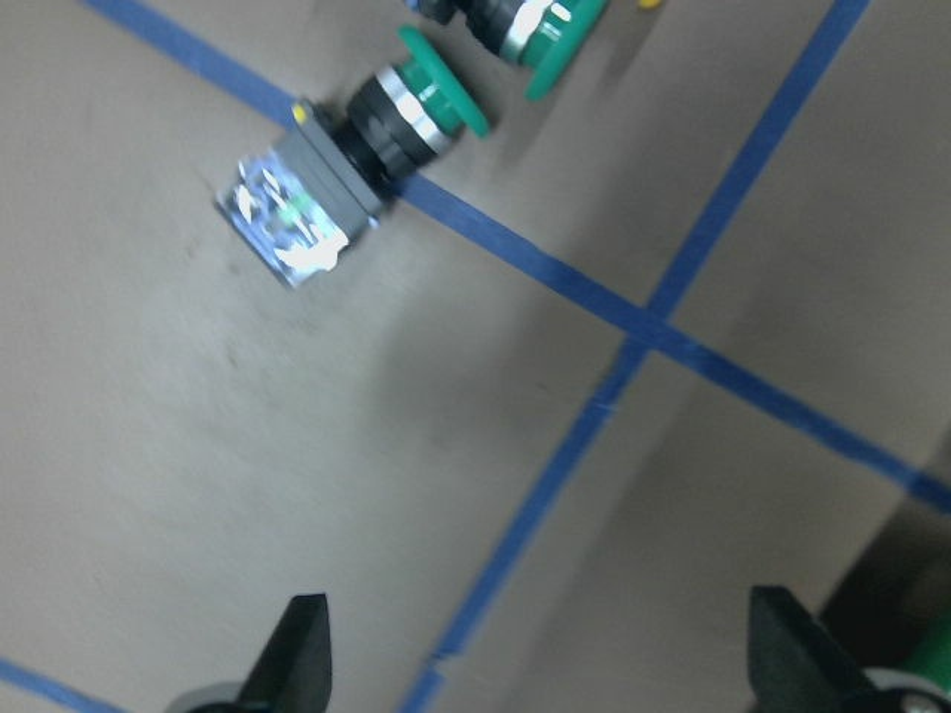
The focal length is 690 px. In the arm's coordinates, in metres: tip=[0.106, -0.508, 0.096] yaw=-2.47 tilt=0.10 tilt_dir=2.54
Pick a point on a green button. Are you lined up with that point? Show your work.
Green button: at (401, 121)
Where the gripper would land: (505, 453)
Offset right in the image ~ -0.032 m
Offset up in the image ~ 0.117 m
Image right, in the arm's axes = (cos(yaw), sin(yaw)) = (cos(-2.47), sin(-2.47)) = (-0.783, -0.622)
Image up, in the arm's axes = (-sin(yaw), cos(yaw)) = (0.622, -0.783)
Move = offset right * image right + offset up * image up = -0.032 * (-0.783, -0.622) + 0.117 * (0.622, -0.783) = (0.098, -0.072) m
New position = tip + move = (0.106, -0.508) + (0.098, -0.072) = (0.204, -0.580) m
Distance to move = sqrt(0.098**2 + (-0.072)**2) = 0.122 m
Lined up (within 0.02 m)? 0.122 >= 0.02, so no
